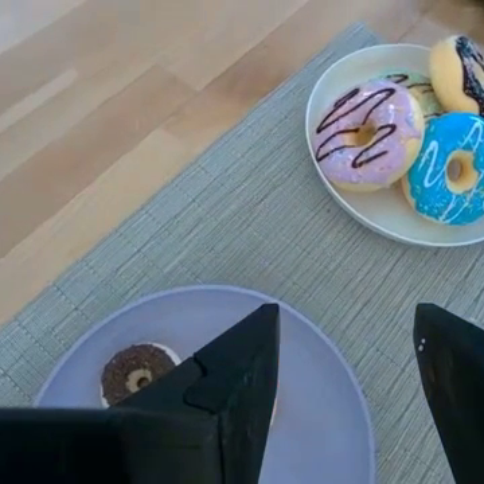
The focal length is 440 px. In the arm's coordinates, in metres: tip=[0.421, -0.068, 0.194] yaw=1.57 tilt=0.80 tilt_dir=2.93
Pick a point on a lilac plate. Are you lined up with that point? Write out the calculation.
Lilac plate: at (304, 405)
Going straight down, the gripper lands at: (250, 398)
Error right in the image ≈ 0.033 m
Error up in the image ≈ -0.004 m
Image right, in the arm's axes = (cos(yaw), sin(yaw)) = (cos(1.57), sin(1.57)) = (0.001, 1.000)
Image up, in the arm's axes = (-sin(yaw), cos(yaw)) = (-1.000, 0.001)
Move = error right × image right + error up × image up = 0.033 × (0.001, 1.000) + (-0.004) × (-1.000, 0.001) = (0.004, 0.033) m
Target = tip + move = (0.421, -0.068) + (0.004, 0.033) = (0.425, -0.035) m
Length of the move = √(0.004² + 0.033²) = 0.033 m
Lined up (within 0.02 m)? 0.033 ≥ 0.02, so no
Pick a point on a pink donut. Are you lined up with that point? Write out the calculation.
Pink donut: at (367, 133)
Going straight down, the gripper lands at: (250, 398)
Error right in the image ≈ 0.074 m
Error up in the image ≈ 0.183 m
Image right, in the arm's axes = (cos(yaw), sin(yaw)) = (cos(1.57), sin(1.57)) = (0.001, 1.000)
Image up, in the arm's axes = (-sin(yaw), cos(yaw)) = (-1.000, 0.001)
Move = error right × image right + error up × image up = 0.074 × (0.001, 1.000) + 0.183 × (-1.000, 0.001) = (-0.183, 0.074) m
Target = tip + move = (0.421, -0.068) + (-0.183, 0.074) = (0.238, 0.006) m
Length of the move = √((-0.183)² + 0.074²) = 0.197 m
Lined up (within 0.02 m)? 0.197 ≥ 0.02, so no
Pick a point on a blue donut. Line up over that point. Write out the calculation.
Blue donut: at (459, 166)
Going straight down, the gripper lands at: (250, 398)
Error right in the image ≈ 0.142 m
Error up in the image ≈ 0.160 m
Image right, in the arm's axes = (cos(yaw), sin(yaw)) = (cos(1.57), sin(1.57)) = (0.001, 1.000)
Image up, in the arm's axes = (-sin(yaw), cos(yaw)) = (-1.000, 0.001)
Move = error right × image right + error up × image up = 0.142 × (0.001, 1.000) + 0.160 × (-1.000, 0.001) = (-0.160, 0.142) m
Target = tip + move = (0.421, -0.068) + (-0.160, 0.142) = (0.261, 0.074) m
Length of the move = √((-0.160)² + 0.142²) = 0.214 m
Lined up already (within 0.02 m)? 0.214 ≥ 0.02, so no
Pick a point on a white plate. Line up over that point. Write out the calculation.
White plate: at (398, 219)
Going straight down, the gripper lands at: (250, 398)
Error right in the image ≈ 0.106 m
Error up in the image ≈ 0.129 m
Image right, in the arm's axes = (cos(yaw), sin(yaw)) = (cos(1.57), sin(1.57)) = (0.001, 1.000)
Image up, in the arm's axes = (-sin(yaw), cos(yaw)) = (-1.000, 0.001)
Move = error right × image right + error up × image up = 0.106 × (0.001, 1.000) + 0.129 × (-1.000, 0.001) = (-0.129, 0.106) m
Target = tip + move = (0.421, -0.068) + (-0.129, 0.106) = (0.292, 0.038) m
Length of the move = √((-0.129)² + 0.106²) = 0.167 m
Lined up already (within 0.02 m)? 0.167 ≥ 0.02, so no
